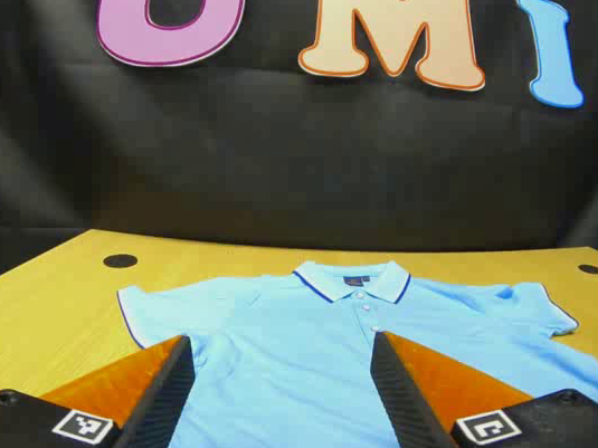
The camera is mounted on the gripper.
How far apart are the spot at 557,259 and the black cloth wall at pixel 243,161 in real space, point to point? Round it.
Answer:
Approx. 63 centimeters
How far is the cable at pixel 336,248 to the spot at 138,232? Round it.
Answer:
No cable in view
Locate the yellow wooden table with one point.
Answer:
19,329
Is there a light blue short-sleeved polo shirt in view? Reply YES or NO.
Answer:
YES
